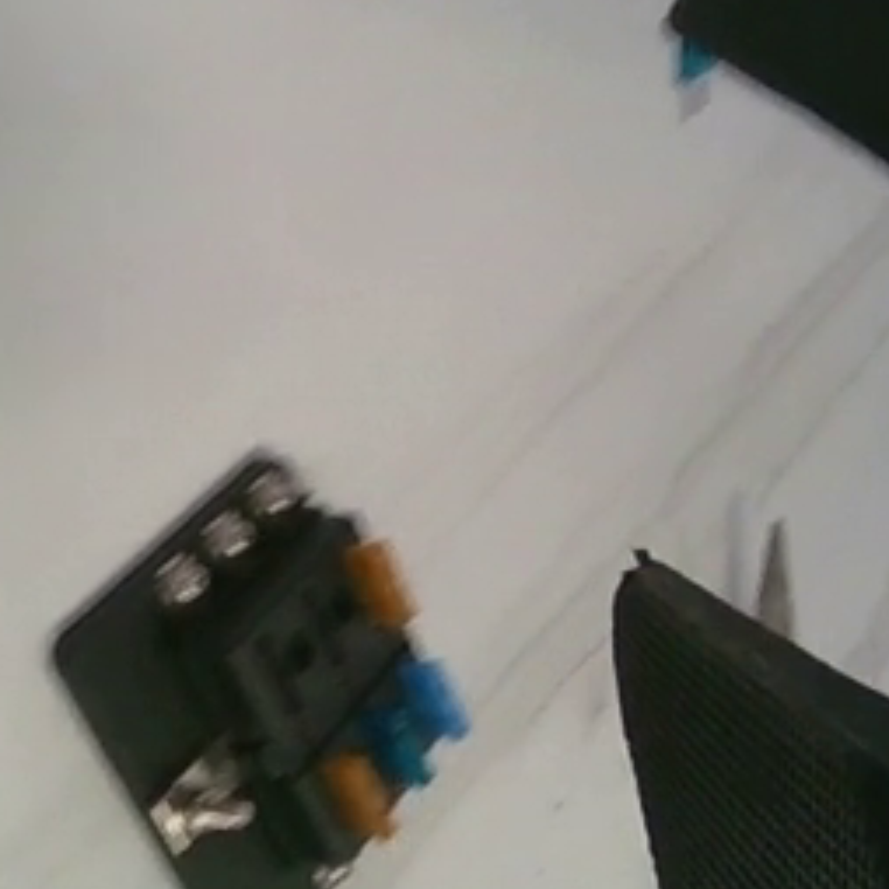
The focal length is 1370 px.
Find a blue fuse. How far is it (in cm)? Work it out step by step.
Position in the image: (428, 687)
Endpoints: (410, 659), (454, 739)
Span in the image = √((454 - 410)² + (739 - 659)²) = 91 px
Physical span ≈ 1.9 cm
Distance = focal length · physical span / span in the image = 1370 · 1.9 / 91 = 28.6 cm
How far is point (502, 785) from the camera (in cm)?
34.3
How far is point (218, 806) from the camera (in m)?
0.26
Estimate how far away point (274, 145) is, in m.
0.30
